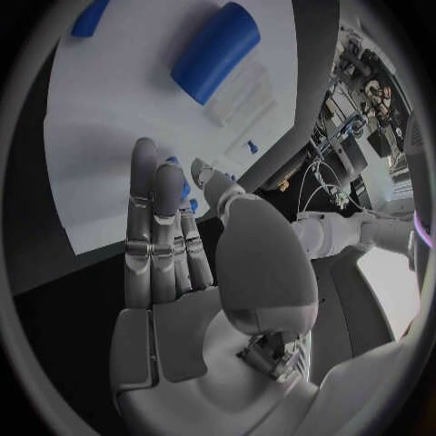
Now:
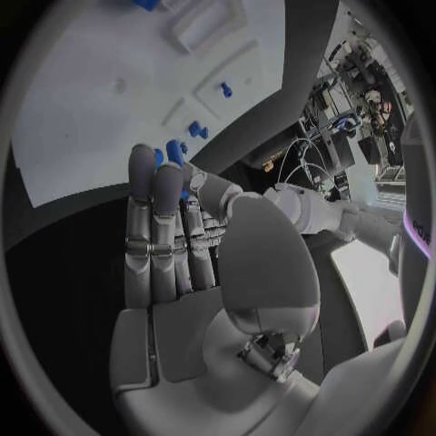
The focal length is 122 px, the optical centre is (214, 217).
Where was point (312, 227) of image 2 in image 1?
[335, 248]
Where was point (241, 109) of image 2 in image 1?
[261, 153]
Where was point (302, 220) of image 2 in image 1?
[326, 244]
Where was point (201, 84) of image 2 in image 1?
[231, 146]
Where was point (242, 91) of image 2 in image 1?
[263, 141]
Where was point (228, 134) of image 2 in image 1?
[250, 174]
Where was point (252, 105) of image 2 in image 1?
[270, 147]
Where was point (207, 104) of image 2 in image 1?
[235, 158]
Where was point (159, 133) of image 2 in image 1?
[195, 188]
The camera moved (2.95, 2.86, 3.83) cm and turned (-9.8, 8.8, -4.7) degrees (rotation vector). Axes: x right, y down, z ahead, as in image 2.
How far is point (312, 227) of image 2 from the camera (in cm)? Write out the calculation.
In image 1: (335, 248)
Lens distortion: too large to triangulate
Depth ≈ 28.7 cm
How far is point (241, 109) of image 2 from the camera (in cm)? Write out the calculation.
In image 1: (261, 153)
Lens distortion: too large to triangulate
Depth ≈ 24.0 cm
